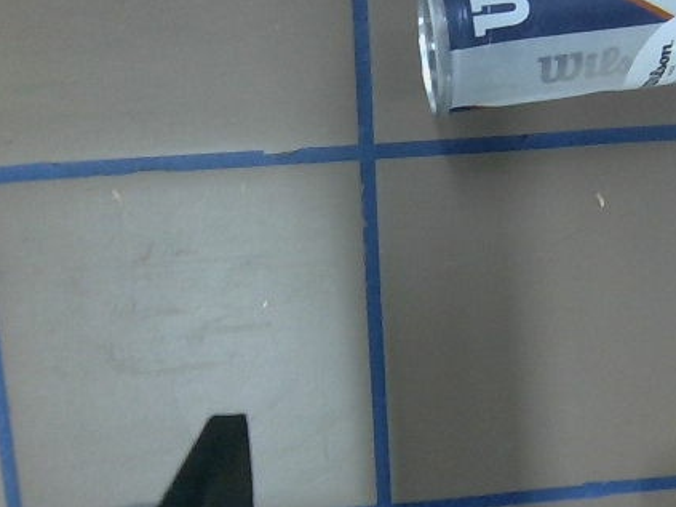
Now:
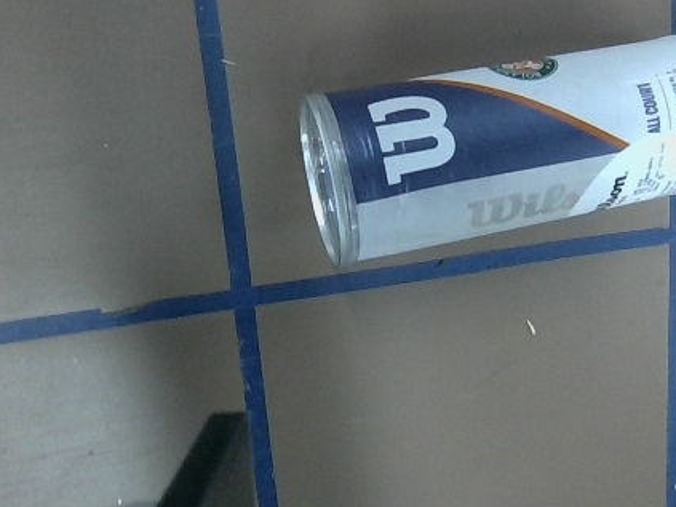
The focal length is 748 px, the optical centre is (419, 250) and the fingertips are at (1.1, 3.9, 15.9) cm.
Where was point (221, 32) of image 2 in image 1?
out of view
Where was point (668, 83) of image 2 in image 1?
out of view
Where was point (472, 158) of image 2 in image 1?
[543, 20]
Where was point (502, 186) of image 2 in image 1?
[566, 44]
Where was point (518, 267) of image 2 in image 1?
[592, 147]
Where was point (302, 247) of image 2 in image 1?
[415, 115]
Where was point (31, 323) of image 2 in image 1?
[215, 156]
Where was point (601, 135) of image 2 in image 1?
[650, 7]
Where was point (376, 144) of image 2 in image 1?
[468, 7]
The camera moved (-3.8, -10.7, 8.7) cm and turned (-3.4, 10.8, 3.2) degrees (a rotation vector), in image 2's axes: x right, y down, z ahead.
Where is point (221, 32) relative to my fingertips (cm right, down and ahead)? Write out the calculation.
Match in image 1: out of view, so can't triangulate
Depth by eye ≈ 33.4 cm
Right of the camera = (x - centre x) · depth / focal length = (221 - 419) · 33.4 / 748 = -8.8 cm
Down from the camera = (y - centre y) · depth / focal length = (32 - 250) · 33.4 / 748 = -9.7 cm
Offset = (right, down, depth) - fingertips = (-8.8, -9.7, 33.4) - (1.1, 3.9, 15.9) = (-9.9, -13.6, 17.5) cm
Would closing now pinch that exact spot? no
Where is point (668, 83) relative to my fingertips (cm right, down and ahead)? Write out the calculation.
Match in image 1: out of view, so can't triangulate
Depth by eye ≈ 32.3 cm
Right of the camera = (x - centre x) · depth / focal length = (668 - 419) · 32.3 / 748 = 10.8 cm
Down from the camera = (y - centre y) · depth / focal length = (83 - 250) · 32.3 / 748 = -7.2 cm
Offset = (right, down, depth) - fingertips = (10.8, -7.2, 32.3) - (1.1, 3.9, 15.9) = (9.7, -11.1, 16.4) cm
Would closing now pinch that exact spot? no
